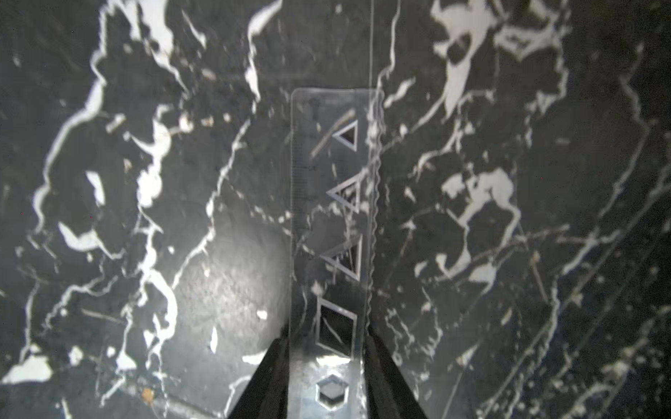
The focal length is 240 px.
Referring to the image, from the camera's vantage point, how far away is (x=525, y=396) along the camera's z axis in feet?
0.34

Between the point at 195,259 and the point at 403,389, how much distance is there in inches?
3.25

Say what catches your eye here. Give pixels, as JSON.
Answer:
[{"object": "clear straight ruler", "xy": [327, 217]}]

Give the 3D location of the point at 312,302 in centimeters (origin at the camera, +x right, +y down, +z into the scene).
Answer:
(-0.9, 3.4, 9.5)

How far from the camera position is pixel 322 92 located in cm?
8.4

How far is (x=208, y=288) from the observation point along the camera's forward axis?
0.09 metres

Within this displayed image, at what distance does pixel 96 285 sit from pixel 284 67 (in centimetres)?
10.8

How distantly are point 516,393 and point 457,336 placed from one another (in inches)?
1.44

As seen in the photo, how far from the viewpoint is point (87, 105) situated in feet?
0.27

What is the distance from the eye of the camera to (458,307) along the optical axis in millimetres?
98

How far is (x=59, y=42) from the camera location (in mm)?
80

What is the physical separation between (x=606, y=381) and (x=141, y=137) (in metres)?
0.20

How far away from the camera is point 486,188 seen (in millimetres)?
91

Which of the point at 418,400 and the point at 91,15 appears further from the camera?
the point at 418,400

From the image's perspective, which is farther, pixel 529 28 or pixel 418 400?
pixel 418 400

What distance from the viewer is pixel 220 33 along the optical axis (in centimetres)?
8.1

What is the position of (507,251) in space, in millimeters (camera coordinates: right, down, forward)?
(66, 15, 95)
